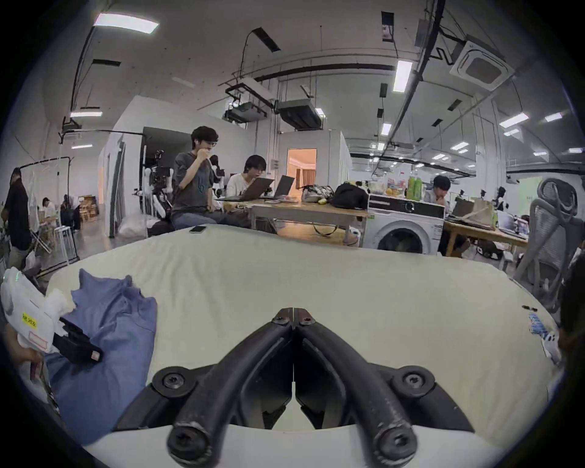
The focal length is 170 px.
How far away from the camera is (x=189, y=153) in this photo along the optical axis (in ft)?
4.018

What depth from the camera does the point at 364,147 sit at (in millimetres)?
6609

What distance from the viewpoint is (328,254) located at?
74.1 cm

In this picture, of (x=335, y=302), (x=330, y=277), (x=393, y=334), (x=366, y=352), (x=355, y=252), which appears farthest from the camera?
(x=355, y=252)

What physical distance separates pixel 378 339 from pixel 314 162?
6.569m

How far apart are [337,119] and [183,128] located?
6050 mm

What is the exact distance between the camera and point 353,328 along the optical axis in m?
0.305

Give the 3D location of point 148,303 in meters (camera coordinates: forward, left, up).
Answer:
(0.293, 0.340, -0.164)

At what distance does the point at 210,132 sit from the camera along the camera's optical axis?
1.211 m

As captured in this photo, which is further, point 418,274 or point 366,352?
point 418,274

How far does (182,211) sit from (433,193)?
263.1 cm

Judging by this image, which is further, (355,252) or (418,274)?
(355,252)

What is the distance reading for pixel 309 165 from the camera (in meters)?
6.257

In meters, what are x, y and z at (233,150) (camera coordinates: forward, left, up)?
(5.017, 1.924, 2.728)

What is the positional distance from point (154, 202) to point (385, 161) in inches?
319.48

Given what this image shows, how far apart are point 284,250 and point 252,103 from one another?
5501 millimetres

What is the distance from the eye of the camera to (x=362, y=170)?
6940 mm

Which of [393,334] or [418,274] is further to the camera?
[418,274]

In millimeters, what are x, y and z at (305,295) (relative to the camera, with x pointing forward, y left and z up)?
(426, -33, -157)

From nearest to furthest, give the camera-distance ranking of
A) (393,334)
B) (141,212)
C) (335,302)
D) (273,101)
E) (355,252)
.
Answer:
1. (393,334)
2. (335,302)
3. (355,252)
4. (141,212)
5. (273,101)

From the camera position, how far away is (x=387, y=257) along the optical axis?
2.411 feet

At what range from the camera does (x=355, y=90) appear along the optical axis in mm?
4679

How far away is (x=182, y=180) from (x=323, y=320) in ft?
4.586
